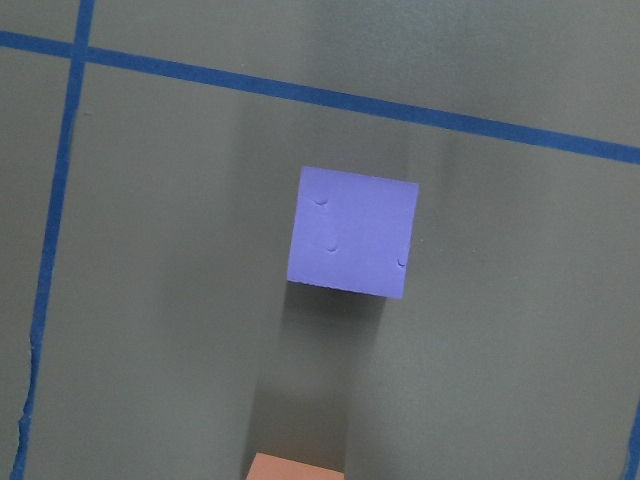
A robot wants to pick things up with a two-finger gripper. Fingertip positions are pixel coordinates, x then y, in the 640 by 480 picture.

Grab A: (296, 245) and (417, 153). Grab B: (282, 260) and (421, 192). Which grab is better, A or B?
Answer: B

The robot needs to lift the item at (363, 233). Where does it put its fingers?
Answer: [[281, 219], [423, 239]]

